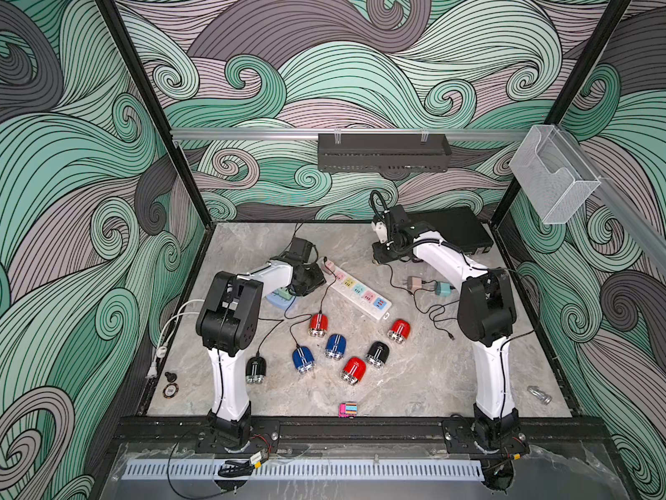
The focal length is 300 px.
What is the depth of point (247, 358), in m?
0.868
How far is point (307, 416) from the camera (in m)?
0.790
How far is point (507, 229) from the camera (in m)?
1.203
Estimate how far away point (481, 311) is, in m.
0.557
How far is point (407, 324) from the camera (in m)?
0.921
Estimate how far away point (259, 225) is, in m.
1.227
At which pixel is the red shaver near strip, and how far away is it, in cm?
(319, 323), 91.9 cm
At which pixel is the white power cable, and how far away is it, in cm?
(160, 352), 91.7 cm
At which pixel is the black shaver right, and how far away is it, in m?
(377, 352), 0.860 m
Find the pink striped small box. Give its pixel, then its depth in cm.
(345, 409), 76.4 cm
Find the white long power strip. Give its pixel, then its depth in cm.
(353, 293), 99.0 cm
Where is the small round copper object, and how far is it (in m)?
(170, 390), 0.821 m
